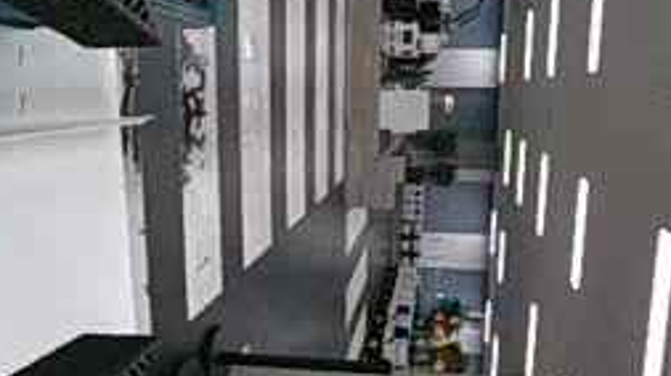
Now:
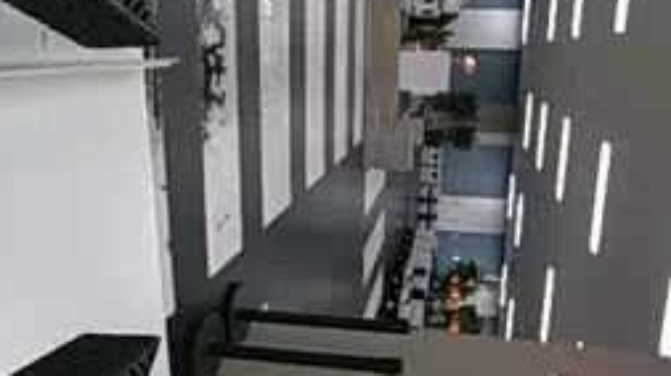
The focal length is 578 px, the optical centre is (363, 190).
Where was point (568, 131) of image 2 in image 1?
[547, 167]
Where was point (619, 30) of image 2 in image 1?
[592, 70]
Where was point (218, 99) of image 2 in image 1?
[198, 141]
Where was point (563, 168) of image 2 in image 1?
[542, 203]
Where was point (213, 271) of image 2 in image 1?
[192, 314]
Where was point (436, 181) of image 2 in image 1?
[418, 218]
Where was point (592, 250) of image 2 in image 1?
[574, 285]
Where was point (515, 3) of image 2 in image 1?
[493, 43]
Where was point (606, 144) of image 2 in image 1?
[583, 180]
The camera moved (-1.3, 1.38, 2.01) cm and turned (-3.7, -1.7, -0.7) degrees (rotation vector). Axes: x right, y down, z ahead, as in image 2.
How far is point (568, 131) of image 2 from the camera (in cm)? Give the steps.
Same point in image 1: (547, 167)
Lens distortion: small
Without the rotation = (547, 167) rotated by (3.7, 1.7, 0.7) degrees = (567, 131)
Disparity in x = 567 - 568 = -1 px, too small to triangulate
Estimated depth ≈ 814.4 cm
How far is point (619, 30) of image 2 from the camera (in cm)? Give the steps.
Same point in image 1: (592, 70)
Lens distortion: small
Without the rotation = (592, 70) rotated by (3.7, 1.7, 0.7) degrees = (618, 32)
Disparity in y = 32 - 30 = 2 px, too small to triangulate
Estimated depth ≈ 591.2 cm
